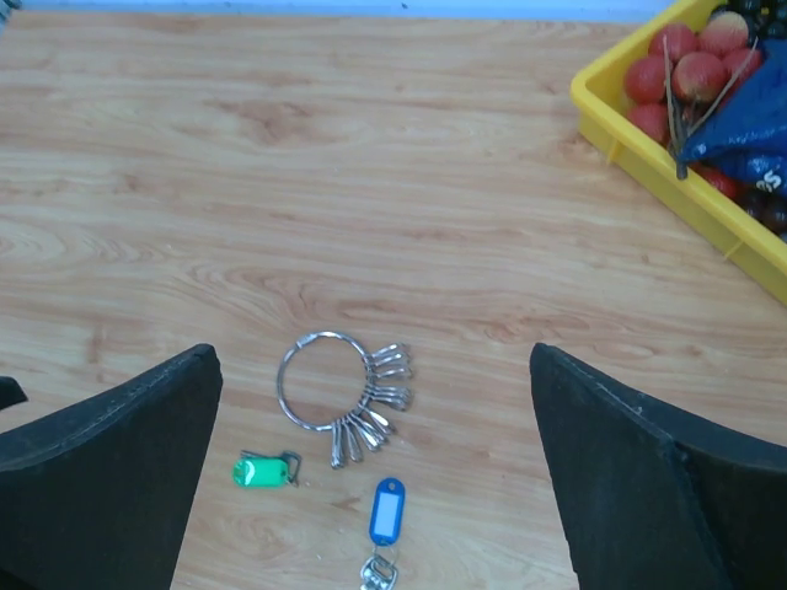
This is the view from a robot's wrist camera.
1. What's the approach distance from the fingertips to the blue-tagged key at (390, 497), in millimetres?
56
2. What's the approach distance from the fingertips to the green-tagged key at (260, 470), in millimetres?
79
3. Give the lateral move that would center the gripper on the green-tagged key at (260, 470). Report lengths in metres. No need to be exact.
left: 0.09
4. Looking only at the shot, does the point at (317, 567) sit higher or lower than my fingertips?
lower
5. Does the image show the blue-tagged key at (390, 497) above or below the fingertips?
below
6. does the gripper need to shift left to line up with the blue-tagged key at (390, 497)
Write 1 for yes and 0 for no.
0
